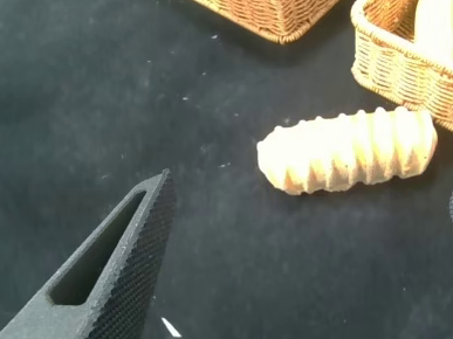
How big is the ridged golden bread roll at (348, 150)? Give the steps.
Physical size ≈ 13.9 cm
Edge pixels: (259, 164), (435, 137)
Apparent size = √((435 − 259)² + (164 − 137)²) = 178 px
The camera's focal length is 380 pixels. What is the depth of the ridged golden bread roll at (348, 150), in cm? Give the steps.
Distance from the camera = focal length × physical size / apparent size = 380 × 13.9 / 178 = 29.7 cm
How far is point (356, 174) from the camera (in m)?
0.30
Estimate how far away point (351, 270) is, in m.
0.29
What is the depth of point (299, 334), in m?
0.28
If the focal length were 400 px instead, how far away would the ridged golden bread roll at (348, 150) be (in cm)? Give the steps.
Distance from the camera = focal length × physical size / apparent size = 400 × 13.9 / 178 = 31.2 cm
